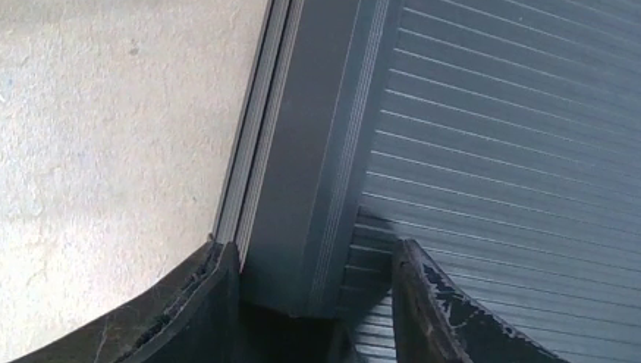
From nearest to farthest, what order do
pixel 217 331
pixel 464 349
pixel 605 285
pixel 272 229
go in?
pixel 464 349
pixel 217 331
pixel 272 229
pixel 605 285

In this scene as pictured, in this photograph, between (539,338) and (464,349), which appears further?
(539,338)

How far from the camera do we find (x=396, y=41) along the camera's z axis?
0.145 m

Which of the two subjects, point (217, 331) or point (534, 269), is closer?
point (217, 331)

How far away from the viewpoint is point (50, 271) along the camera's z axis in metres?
0.225

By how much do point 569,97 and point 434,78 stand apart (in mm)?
38

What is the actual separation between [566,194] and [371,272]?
0.056 metres

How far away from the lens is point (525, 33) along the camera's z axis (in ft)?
0.503

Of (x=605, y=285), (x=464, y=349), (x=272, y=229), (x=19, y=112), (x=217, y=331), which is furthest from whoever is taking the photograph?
(x=19, y=112)

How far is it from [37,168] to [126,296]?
55 mm

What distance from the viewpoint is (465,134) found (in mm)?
152

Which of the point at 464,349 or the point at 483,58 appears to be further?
the point at 483,58

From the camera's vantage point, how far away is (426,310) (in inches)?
3.88

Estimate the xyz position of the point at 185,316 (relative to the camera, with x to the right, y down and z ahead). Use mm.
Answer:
(-21, 21, 99)

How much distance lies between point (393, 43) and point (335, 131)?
2.5 centimetres

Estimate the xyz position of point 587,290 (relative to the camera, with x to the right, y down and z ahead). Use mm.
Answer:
(71, 29, 165)

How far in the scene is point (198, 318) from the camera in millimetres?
105

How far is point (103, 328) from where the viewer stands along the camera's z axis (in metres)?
0.093

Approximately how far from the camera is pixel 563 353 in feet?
0.542

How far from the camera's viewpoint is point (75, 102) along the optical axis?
222mm

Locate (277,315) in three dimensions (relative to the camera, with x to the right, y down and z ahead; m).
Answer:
(-0.010, 0.030, 0.147)

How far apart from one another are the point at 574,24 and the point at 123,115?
0.500ft

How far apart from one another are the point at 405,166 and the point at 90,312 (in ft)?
0.458
